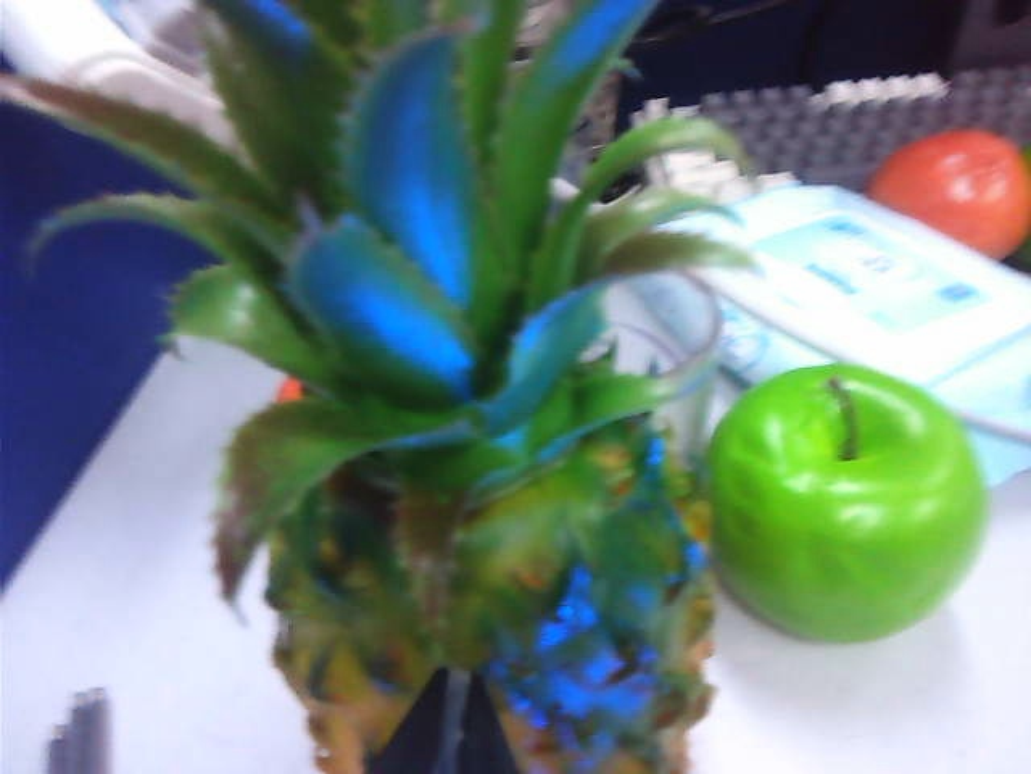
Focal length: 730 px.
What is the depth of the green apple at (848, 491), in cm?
21.6
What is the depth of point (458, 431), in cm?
11.5
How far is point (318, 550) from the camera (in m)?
0.129
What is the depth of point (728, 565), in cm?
22.3
